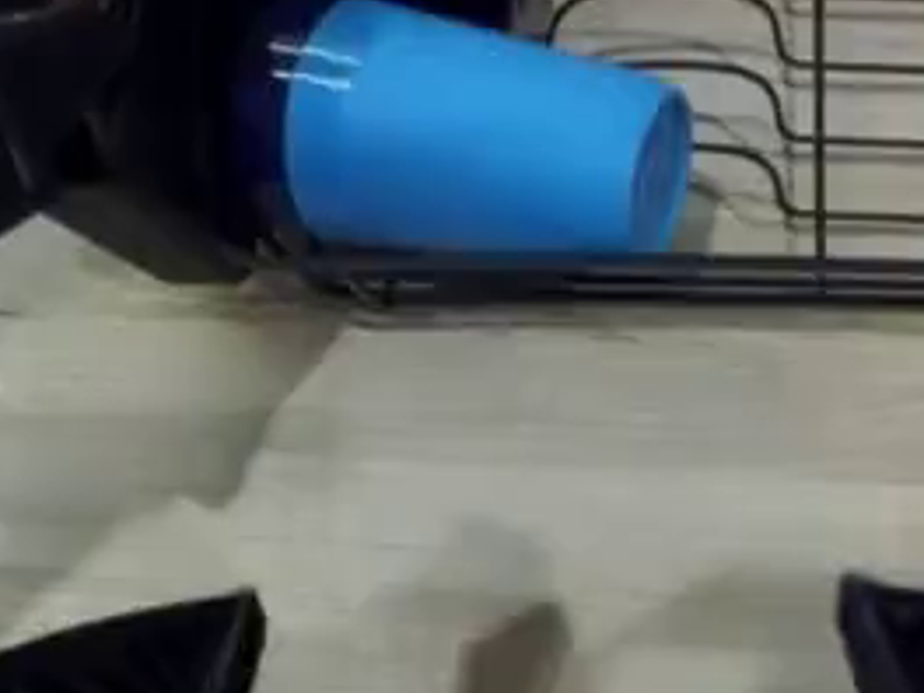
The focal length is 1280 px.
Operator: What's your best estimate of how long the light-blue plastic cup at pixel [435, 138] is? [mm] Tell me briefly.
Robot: The physical length of the light-blue plastic cup at pixel [435, 138] comes to roughly 129mm.
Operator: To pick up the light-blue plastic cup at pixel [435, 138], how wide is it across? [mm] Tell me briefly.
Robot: Measured across, the light-blue plastic cup at pixel [435, 138] comes to 61mm.
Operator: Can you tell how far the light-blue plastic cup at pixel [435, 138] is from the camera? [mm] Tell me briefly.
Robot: The light-blue plastic cup at pixel [435, 138] lies at roughly 357mm from the camera.
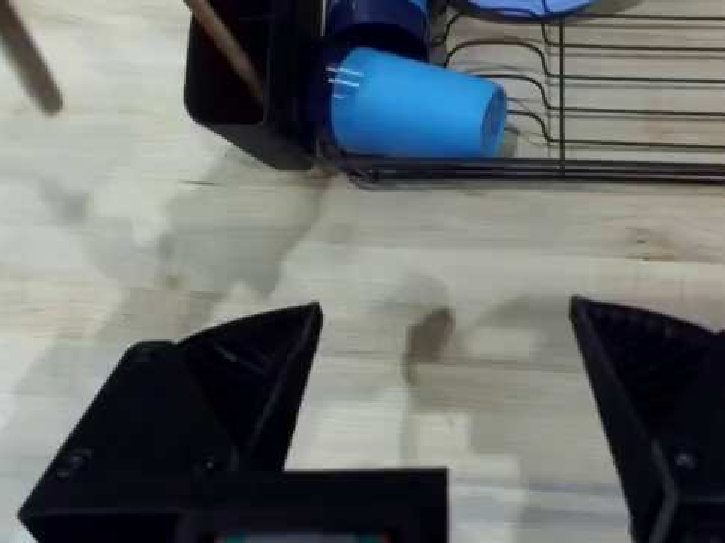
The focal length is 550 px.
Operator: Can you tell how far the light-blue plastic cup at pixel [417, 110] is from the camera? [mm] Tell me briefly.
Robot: The light-blue plastic cup at pixel [417, 110] lies at roughly 353mm from the camera.
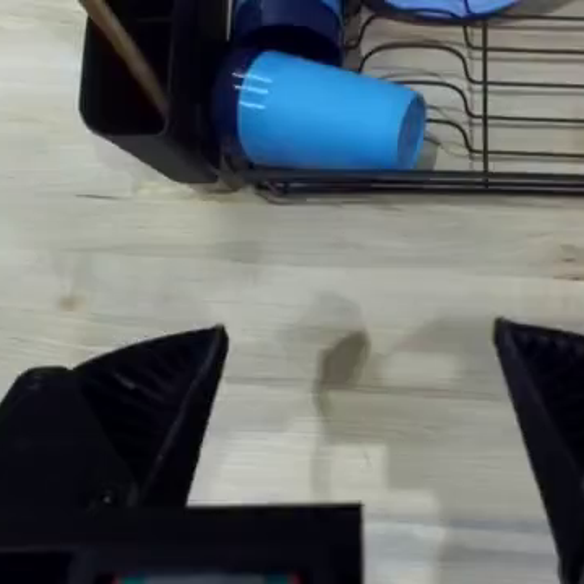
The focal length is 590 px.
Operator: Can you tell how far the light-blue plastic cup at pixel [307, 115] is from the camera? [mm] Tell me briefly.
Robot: The light-blue plastic cup at pixel [307, 115] lies at roughly 357mm from the camera.
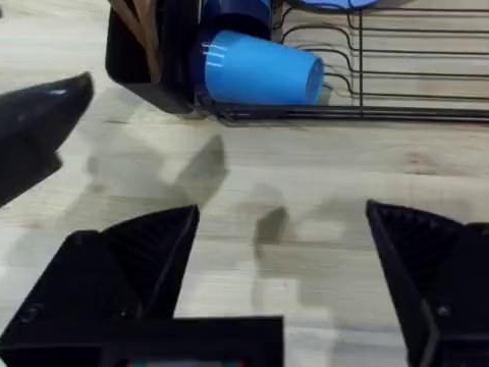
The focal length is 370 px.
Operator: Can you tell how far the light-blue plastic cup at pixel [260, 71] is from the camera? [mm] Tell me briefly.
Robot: The light-blue plastic cup at pixel [260, 71] lies at roughly 353mm from the camera.
